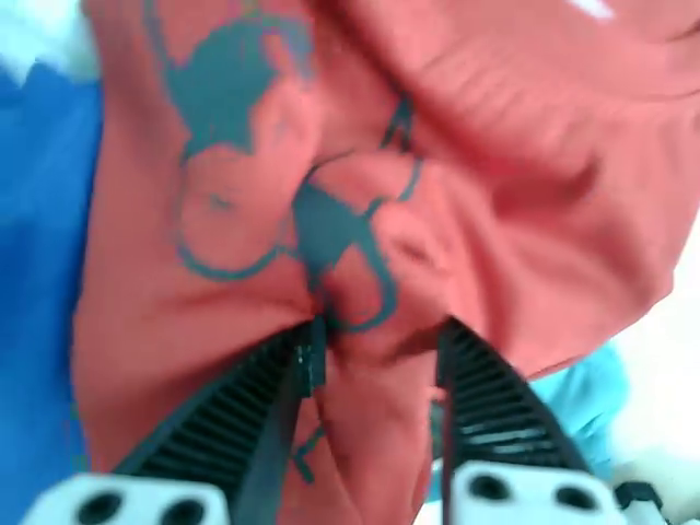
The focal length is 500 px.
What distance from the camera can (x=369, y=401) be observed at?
12.9 cm

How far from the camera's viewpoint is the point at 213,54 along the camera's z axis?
0.12m

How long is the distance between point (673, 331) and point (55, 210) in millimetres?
222

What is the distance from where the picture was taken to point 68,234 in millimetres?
139

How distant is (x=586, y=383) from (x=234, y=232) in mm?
150

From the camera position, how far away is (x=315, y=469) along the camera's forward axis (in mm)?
130

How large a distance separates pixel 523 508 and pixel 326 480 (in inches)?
2.79

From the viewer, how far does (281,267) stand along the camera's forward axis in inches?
5.07

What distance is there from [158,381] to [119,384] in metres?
0.01

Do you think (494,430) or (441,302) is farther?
(441,302)

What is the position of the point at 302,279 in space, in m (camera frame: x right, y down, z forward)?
(-0.009, 0.006, 0.130)

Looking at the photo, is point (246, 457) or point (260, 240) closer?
point (246, 457)

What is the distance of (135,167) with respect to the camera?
132mm

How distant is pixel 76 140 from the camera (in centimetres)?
13.5

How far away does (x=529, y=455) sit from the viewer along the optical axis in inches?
3.22

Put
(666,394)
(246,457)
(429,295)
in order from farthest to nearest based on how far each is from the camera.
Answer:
(666,394) > (429,295) > (246,457)

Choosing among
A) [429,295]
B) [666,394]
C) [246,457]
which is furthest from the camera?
[666,394]

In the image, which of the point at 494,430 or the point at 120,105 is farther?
the point at 120,105

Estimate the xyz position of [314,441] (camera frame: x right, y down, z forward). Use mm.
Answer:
(-6, 49, 131)

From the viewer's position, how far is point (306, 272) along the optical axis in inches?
5.09

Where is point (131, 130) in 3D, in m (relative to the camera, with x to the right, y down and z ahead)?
(-0.054, -0.033, 0.132)

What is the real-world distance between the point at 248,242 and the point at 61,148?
0.06 meters

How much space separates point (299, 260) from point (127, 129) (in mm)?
57
